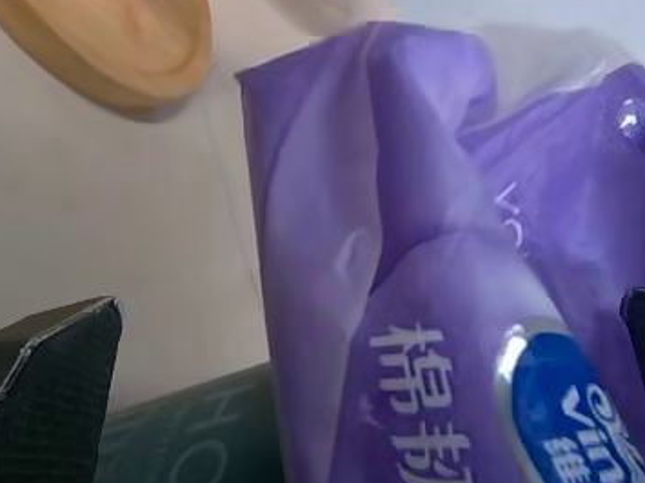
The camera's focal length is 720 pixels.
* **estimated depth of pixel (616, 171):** 112 millimeters
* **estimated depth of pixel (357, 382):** 84 millimeters
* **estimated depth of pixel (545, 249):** 99 millimeters
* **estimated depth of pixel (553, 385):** 79 millimeters
